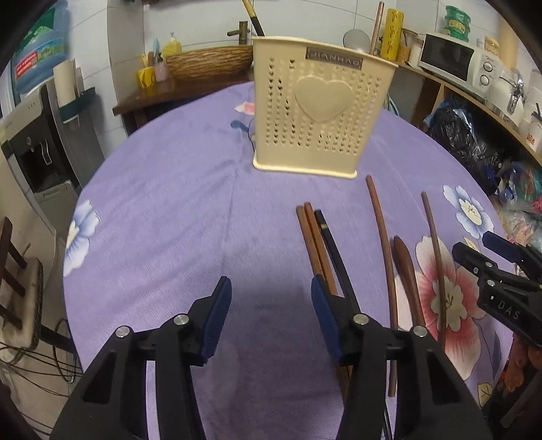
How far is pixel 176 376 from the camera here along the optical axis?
0.154ft

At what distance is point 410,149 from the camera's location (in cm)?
33.2

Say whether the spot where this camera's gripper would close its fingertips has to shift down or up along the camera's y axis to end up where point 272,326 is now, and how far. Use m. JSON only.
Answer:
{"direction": "down", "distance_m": 0.035}

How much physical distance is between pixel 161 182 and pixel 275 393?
242 mm

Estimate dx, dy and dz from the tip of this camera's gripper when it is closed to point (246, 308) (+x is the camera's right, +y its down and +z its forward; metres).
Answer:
(-0.018, 0.024, 0.012)

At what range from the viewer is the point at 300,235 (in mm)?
186

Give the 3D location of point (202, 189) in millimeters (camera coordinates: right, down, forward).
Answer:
(-76, -42, 217)

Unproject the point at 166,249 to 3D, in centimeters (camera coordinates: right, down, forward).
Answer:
(-9.2, 2.0, 16.6)

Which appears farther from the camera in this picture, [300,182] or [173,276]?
[300,182]

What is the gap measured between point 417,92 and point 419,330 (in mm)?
1296

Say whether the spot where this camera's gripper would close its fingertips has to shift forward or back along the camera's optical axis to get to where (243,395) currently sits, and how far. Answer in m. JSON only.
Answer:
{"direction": "back", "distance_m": 0.029}

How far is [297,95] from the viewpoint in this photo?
0.168 metres

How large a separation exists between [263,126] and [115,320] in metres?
0.231

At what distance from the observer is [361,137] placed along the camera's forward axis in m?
0.201

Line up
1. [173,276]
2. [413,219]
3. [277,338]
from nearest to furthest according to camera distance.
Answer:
[277,338]
[173,276]
[413,219]

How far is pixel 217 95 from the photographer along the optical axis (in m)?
0.425

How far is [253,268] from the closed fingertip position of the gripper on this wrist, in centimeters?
3.5

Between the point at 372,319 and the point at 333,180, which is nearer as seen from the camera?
the point at 372,319

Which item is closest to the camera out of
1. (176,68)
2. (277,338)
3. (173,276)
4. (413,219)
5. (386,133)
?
(277,338)

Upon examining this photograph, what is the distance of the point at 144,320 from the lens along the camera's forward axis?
0.411ft

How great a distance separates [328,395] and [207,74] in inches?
34.80

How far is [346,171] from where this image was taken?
241 millimetres

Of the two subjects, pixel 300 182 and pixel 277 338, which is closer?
pixel 277 338

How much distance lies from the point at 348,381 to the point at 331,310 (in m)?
0.078

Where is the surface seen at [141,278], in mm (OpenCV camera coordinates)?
(-110, 44, 147)

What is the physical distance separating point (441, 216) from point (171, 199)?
0.347 metres

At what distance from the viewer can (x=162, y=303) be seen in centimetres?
13.6
